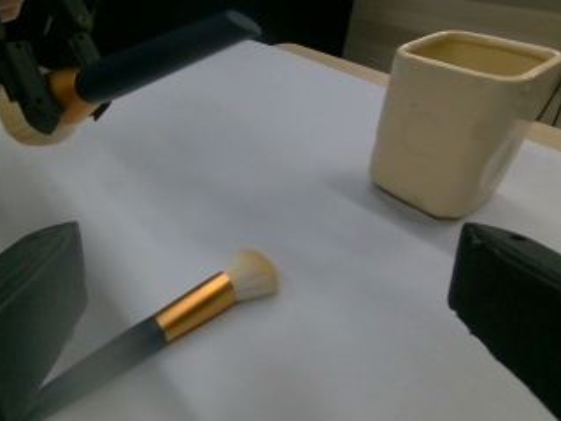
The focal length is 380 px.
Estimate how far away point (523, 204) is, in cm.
29.5
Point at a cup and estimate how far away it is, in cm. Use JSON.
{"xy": [472, 83], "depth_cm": 22.0}
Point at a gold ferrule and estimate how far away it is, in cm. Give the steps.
Position in the image: (198, 306)
Endpoints: (161, 328), (230, 286)
Size in pixels = sqrt((230 - 161)^2 + (328 - 286)^2) = 81 px
True size: about 4.4 cm
Distance = focal length * true size / size in pixels = 380 * 4.4 / 81 = 20.6 cm
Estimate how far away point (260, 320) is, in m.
0.221
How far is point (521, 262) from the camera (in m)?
0.071
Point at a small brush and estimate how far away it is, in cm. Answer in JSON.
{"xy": [248, 281], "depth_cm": 22.0}
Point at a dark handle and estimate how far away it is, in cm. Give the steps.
Position in the image: (135, 65)
Endpoints: (158, 38), (172, 70)
Size in pixels = sqrt((172 - 158)^2 + (70 - 38)^2) = 35 px
True size: about 1.2 cm
Distance = focal length * true size / size in pixels = 380 * 1.2 / 35 = 13.0 cm
